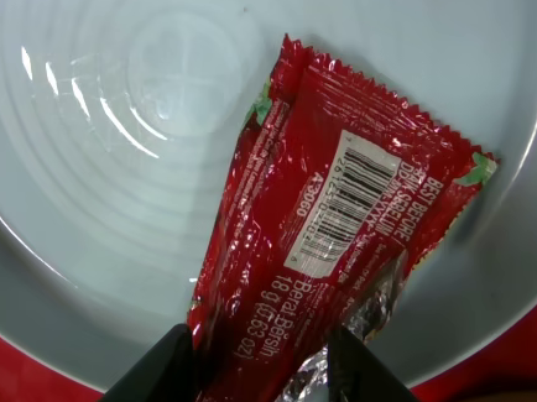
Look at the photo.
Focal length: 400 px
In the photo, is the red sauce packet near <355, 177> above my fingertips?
Yes.
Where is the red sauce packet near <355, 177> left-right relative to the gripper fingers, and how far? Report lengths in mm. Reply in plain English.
To line the gripper up with the red sauce packet near <355, 177>, it needs to move 20 mm right.
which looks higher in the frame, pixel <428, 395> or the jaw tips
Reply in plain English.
In the frame, the jaw tips appear higher than pixel <428, 395>.
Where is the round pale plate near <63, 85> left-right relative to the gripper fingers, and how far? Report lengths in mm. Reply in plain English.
To line the gripper up with the round pale plate near <63, 85>, it needs to move 53 mm left.
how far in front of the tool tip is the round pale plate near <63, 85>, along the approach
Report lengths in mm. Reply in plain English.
Moving straight along its axis, the tool tip reaches the level of the round pale plate near <63, 85> after 37 mm.
